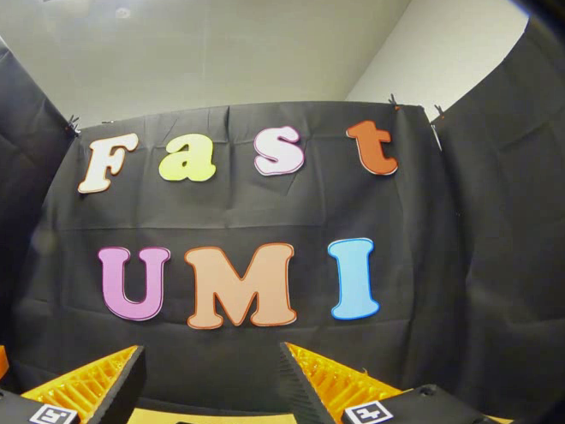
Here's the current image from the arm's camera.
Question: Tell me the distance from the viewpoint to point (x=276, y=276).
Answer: 88.5 centimetres.

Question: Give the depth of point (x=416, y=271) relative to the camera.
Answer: 88.7 centimetres.

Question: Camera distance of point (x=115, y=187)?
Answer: 101.9 centimetres.

